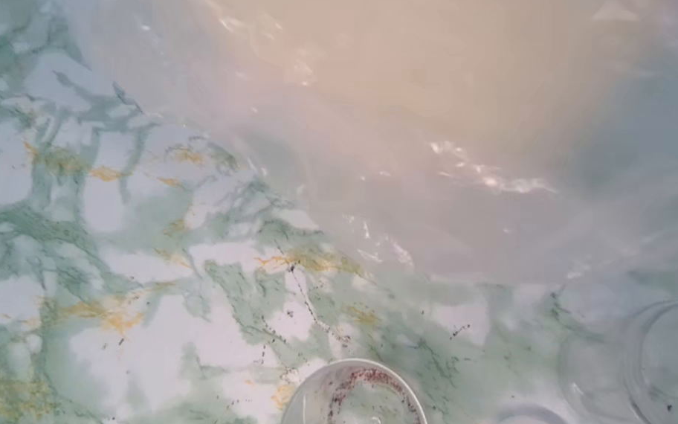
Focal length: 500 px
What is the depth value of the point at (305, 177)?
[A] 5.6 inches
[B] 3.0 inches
A
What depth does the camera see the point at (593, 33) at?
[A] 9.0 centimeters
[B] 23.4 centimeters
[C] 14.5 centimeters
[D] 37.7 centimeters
A
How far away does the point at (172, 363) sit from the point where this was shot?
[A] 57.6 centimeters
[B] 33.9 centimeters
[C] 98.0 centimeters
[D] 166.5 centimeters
B
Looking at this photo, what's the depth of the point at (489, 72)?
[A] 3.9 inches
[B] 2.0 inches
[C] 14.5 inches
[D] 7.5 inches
A
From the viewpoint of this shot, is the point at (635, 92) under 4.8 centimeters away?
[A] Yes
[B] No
B
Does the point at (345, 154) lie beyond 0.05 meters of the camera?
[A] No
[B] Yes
B
